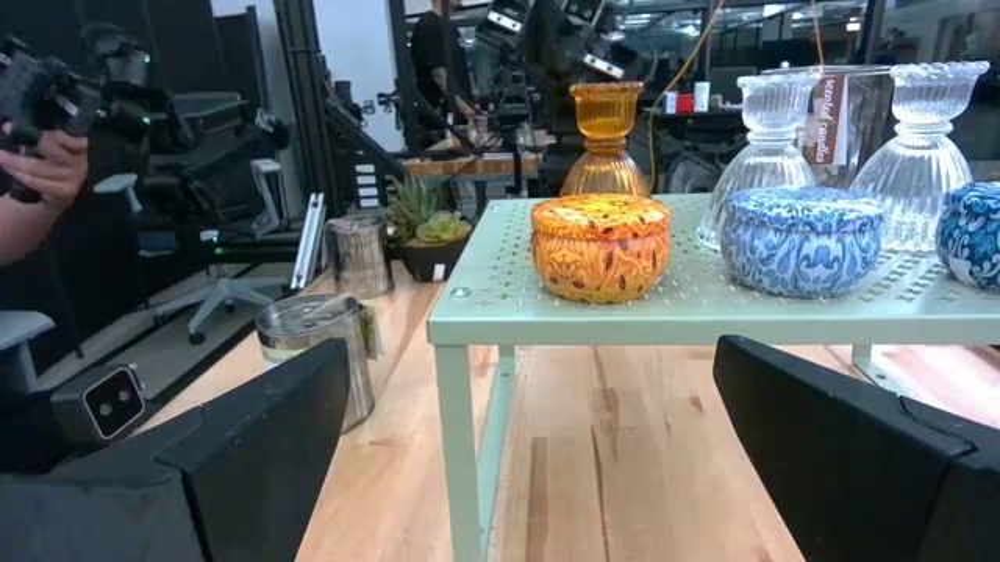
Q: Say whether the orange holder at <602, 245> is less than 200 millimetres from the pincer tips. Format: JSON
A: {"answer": true}
